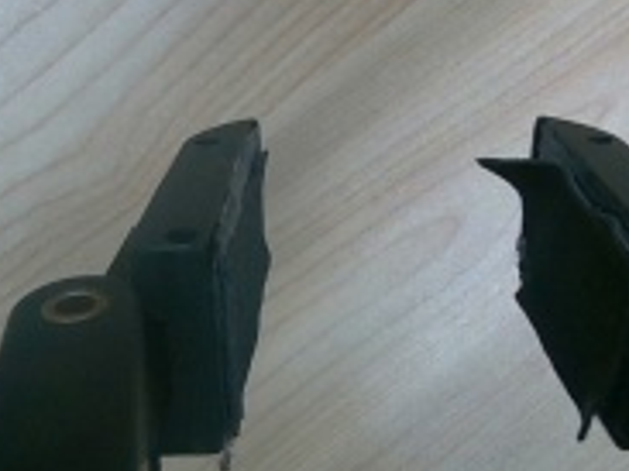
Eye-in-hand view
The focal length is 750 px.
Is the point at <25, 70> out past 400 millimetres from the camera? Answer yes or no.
no
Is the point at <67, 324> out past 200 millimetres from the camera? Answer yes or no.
no
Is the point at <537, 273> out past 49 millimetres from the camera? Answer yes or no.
yes
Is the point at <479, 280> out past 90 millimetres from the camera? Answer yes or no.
yes
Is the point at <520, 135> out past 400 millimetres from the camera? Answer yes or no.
no
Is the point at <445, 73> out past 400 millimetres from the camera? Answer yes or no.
no
